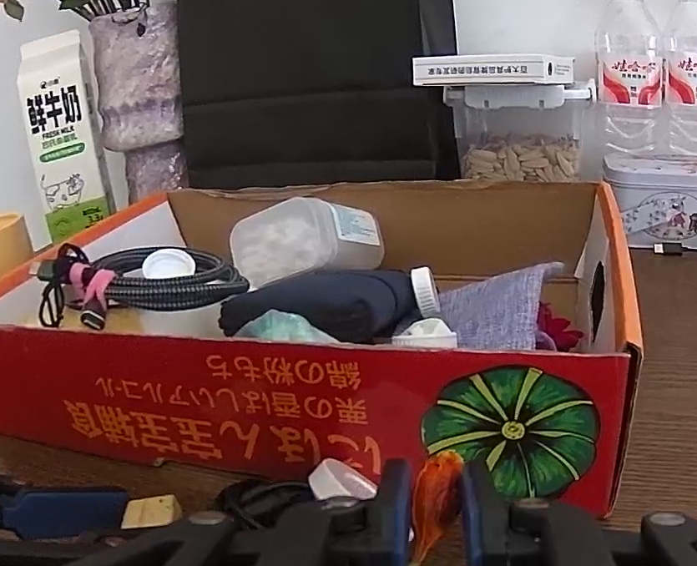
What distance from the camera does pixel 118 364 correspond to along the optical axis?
0.24 metres

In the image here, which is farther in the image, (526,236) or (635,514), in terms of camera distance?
(526,236)

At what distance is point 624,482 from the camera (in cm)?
21.7

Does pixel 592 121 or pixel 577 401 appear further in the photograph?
pixel 592 121

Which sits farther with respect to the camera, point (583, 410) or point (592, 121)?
point (592, 121)

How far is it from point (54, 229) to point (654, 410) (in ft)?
1.99

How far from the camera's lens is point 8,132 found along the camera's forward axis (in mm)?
856

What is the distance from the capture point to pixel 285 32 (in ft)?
1.74

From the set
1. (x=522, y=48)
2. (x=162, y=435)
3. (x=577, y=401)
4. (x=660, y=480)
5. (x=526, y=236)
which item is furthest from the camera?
(x=522, y=48)

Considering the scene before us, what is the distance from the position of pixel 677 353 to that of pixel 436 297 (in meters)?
0.14

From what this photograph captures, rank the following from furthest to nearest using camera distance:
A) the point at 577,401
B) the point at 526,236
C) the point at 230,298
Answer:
the point at 526,236
the point at 230,298
the point at 577,401

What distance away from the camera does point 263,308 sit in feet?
0.91

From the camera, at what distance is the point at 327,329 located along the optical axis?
0.865ft

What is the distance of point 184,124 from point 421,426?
0.49 meters

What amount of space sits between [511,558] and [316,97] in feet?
1.64

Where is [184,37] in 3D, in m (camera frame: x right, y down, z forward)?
(-0.167, -0.243, 0.569)

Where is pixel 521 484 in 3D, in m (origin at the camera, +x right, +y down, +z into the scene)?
(0.059, 0.070, 0.203)

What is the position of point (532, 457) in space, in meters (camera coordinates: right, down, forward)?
(0.061, 0.058, 0.197)

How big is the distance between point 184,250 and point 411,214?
0.15 meters

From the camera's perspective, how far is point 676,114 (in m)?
0.48

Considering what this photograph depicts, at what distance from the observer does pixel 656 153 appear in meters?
0.49

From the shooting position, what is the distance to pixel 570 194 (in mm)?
377

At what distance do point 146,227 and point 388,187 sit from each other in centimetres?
18.4
